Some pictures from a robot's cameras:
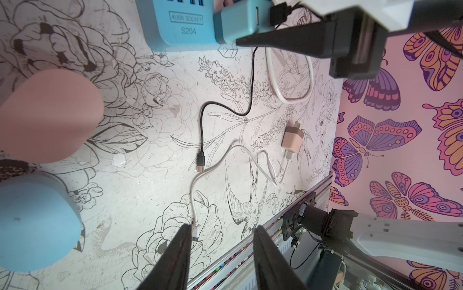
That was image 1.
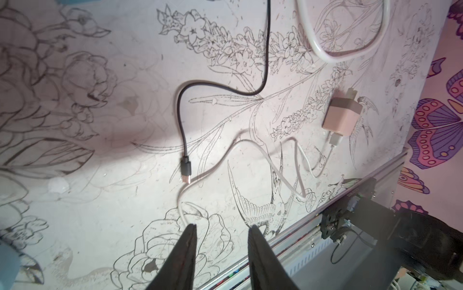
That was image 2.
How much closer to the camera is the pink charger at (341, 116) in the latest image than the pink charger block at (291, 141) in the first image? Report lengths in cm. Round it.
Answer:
11 cm
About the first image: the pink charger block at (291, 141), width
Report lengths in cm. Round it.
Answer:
4 cm
